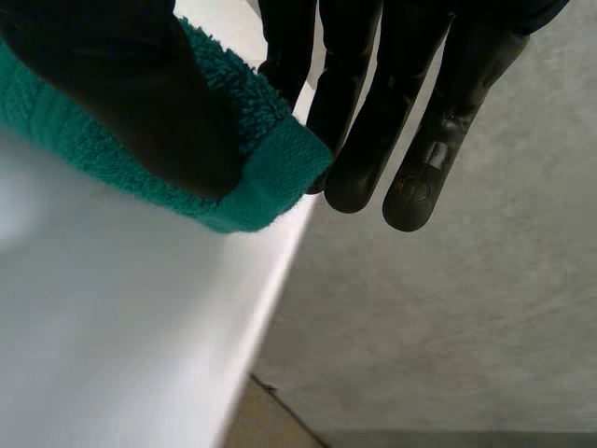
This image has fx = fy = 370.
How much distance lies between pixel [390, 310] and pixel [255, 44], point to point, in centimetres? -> roughly 61.1 cm
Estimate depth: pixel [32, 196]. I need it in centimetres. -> roughly 16.6 cm
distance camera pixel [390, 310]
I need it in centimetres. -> roughly 82.5 cm
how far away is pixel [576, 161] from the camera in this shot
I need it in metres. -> roughly 0.575 m
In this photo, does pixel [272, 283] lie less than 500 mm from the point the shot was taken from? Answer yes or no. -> yes
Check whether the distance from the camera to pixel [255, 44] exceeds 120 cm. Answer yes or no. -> no
